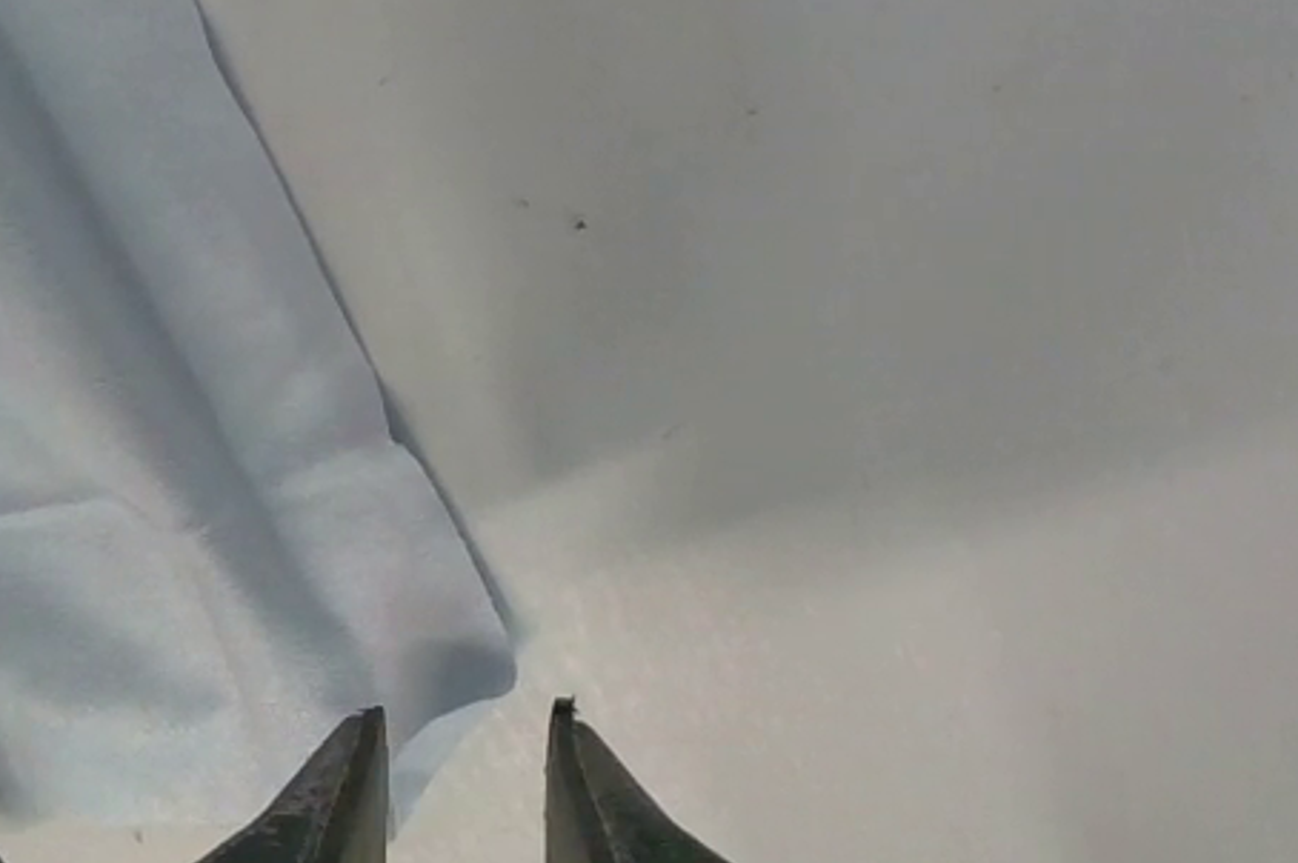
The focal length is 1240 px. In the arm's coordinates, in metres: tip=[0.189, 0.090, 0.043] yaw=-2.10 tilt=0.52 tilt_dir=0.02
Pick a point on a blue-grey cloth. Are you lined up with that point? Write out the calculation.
Blue-grey cloth: at (32, 392)
Going straight down, the gripper lands at: (534, 622)
Gap right in the image ≈ -0.078 m
Gap up in the image ≈ 0.028 m
Image right, in the arm's axes = (cos(yaw), sin(yaw)) = (cos(-2.10), sin(-2.10)) = (-0.505, -0.863)
Image up, in the arm's axes = (-sin(yaw), cos(yaw)) = (0.863, -0.505)
Move = gap right * image right + gap up * image up = -0.078 * (-0.505, -0.863) + 0.028 * (0.863, -0.505) = (0.064, 0.053) m
Goal = tip + move = (0.189, 0.090) + (0.064, 0.053) = (0.253, 0.143) m
Distance to move = sqrt(0.064^2 + 0.053^2) = 0.083 m
Lined up (within 0.02 m)? 0.083 >= 0.02, so no
